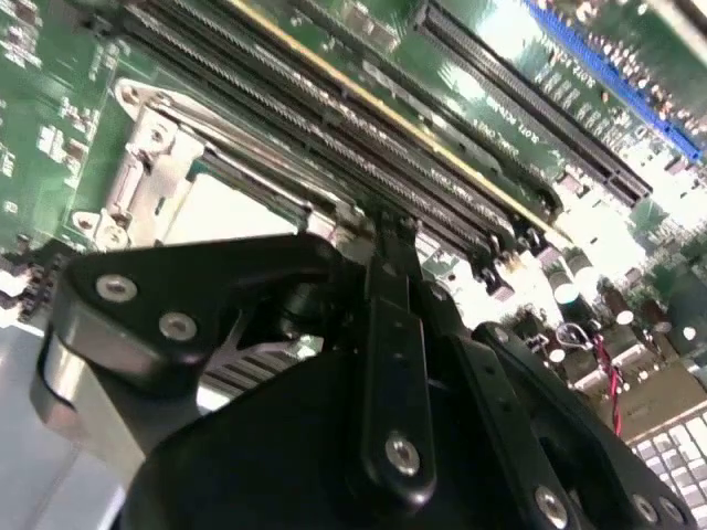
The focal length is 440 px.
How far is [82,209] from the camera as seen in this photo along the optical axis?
160mm

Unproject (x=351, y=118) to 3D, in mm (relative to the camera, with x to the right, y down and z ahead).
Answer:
(0, -43, 132)

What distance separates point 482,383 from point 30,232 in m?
0.174

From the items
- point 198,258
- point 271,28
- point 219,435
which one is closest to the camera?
point 219,435

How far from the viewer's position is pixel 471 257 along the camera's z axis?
6.17 inches

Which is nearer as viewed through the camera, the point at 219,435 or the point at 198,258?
the point at 219,435

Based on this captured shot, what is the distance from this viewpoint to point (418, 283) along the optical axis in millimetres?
124

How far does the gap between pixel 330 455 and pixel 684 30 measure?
0.076 meters

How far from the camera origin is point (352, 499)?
62mm

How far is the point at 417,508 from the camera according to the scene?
0.061 metres

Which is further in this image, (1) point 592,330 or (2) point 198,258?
(1) point 592,330

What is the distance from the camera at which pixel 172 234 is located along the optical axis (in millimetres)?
155

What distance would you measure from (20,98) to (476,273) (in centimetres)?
15.9

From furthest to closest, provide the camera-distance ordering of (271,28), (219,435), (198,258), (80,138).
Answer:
(80,138), (271,28), (198,258), (219,435)

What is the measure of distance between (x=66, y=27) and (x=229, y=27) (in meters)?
0.049

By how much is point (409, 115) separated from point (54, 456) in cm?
17.8

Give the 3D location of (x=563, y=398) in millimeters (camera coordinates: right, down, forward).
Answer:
(49, 32, 101)

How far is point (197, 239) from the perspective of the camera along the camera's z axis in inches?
6.12

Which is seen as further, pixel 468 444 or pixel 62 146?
pixel 62 146

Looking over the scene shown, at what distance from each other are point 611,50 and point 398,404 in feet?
0.266

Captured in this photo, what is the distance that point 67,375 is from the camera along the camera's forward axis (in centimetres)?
7.4

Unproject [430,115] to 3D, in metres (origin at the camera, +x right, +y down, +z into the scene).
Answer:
(0.023, -0.044, 0.130)

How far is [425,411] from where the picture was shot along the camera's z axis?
0.074 metres
